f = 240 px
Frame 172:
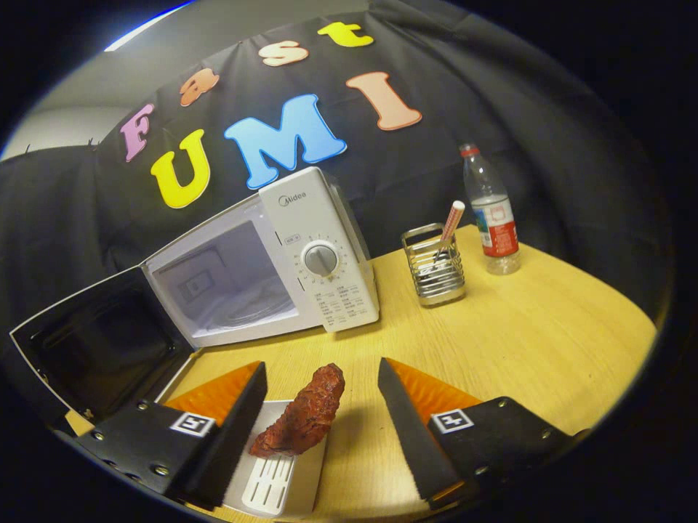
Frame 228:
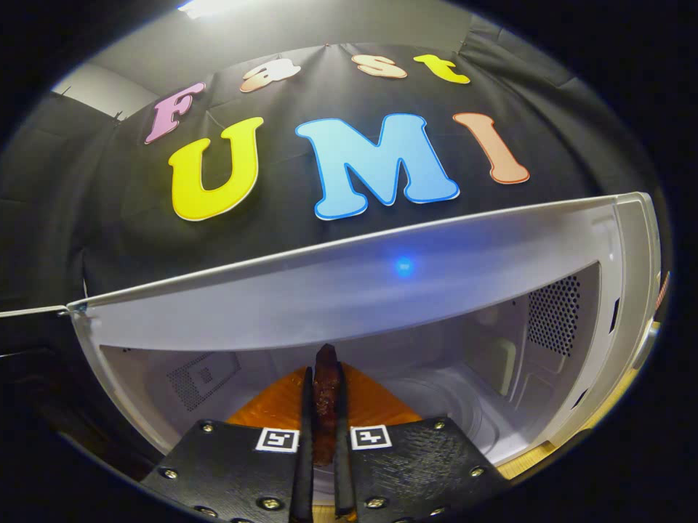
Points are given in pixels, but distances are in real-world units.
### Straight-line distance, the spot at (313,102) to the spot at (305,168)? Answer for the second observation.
Close to 276 mm.

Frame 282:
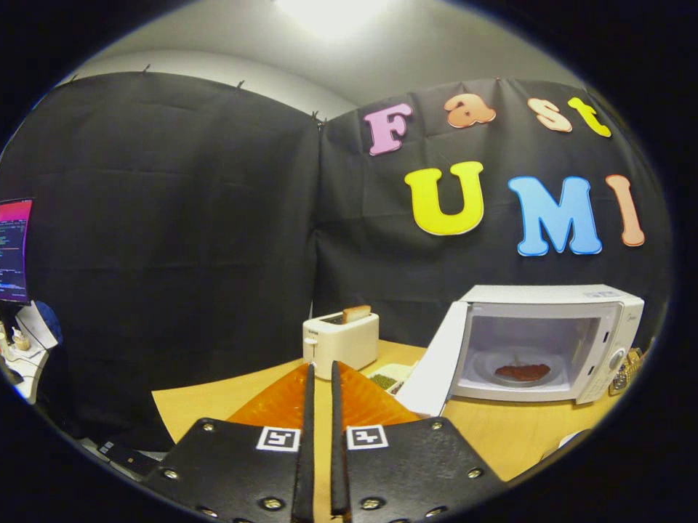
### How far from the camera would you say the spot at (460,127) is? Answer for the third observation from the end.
I'd say 580 mm.

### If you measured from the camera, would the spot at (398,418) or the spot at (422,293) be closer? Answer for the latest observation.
the spot at (398,418)

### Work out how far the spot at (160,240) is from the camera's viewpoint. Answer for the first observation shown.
Its depth is about 731 mm.

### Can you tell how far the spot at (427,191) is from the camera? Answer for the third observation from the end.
652 mm from the camera.

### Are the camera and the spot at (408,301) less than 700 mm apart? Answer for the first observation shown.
yes

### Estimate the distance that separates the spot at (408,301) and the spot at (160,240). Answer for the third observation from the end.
approx 938 mm

